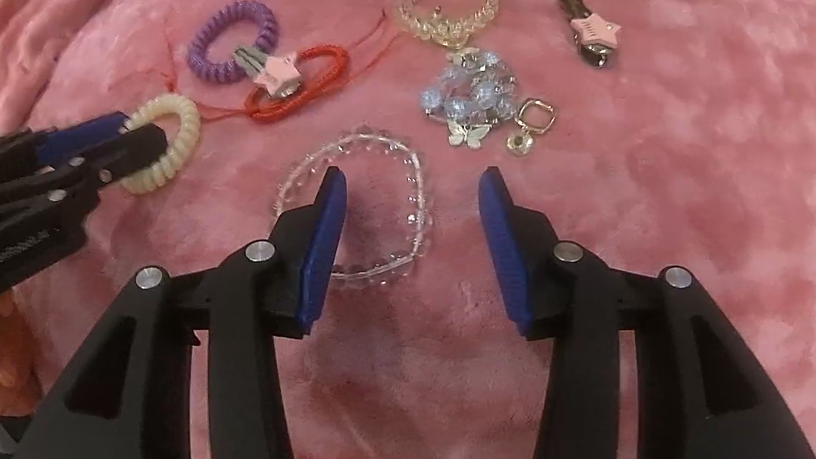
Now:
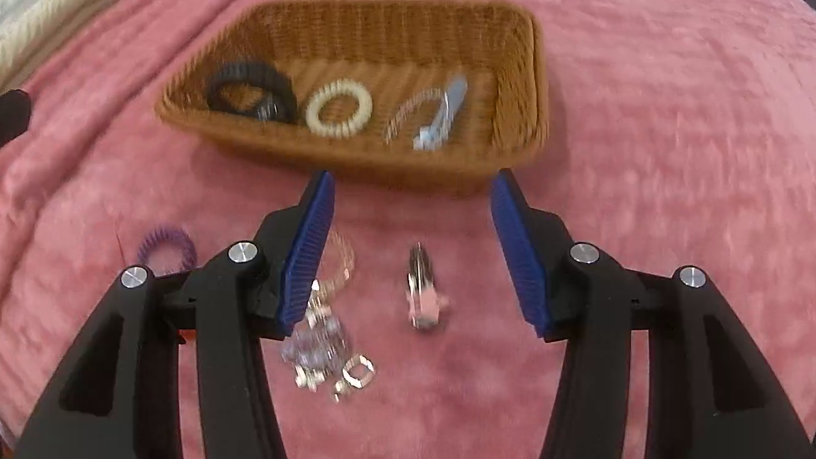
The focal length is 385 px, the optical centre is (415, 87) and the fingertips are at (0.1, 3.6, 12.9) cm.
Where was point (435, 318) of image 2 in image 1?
[612, 43]
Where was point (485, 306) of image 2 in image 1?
[654, 40]
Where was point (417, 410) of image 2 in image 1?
[618, 155]
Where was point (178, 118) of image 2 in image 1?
out of view
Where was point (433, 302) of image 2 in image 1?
[605, 29]
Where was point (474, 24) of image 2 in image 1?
out of view
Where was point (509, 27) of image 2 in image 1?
out of view
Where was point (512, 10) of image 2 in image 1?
out of view
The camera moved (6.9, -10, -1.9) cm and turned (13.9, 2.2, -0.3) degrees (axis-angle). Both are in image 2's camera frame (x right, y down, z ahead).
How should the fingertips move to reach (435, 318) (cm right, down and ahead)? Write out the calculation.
In image 1: (612, 43)
Lens distortion: too large to triangulate
Depth by eye: about 17.2 cm
Right of the camera: about 1.0 cm
Down from the camera: about 11.9 cm
From the fingertips = (right, down, depth) - fingertips = (1.0, 11.9, 17.2) - (0.1, 3.6, 12.9) = (0.9, 8.3, 4.3) cm
Between the fingers? no
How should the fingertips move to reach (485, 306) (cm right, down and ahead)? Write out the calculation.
In image 1: (654, 40)
Lens distortion: too large to triangulate
Depth by eye: about 18.1 cm
Right of the camera: about 3.8 cm
Down from the camera: about 11.8 cm
From the fingertips = (right, down, depth) - fingertips = (3.8, 11.8, 18.1) - (0.1, 3.6, 12.9) = (3.7, 8.2, 5.2) cm
Between the fingers? no
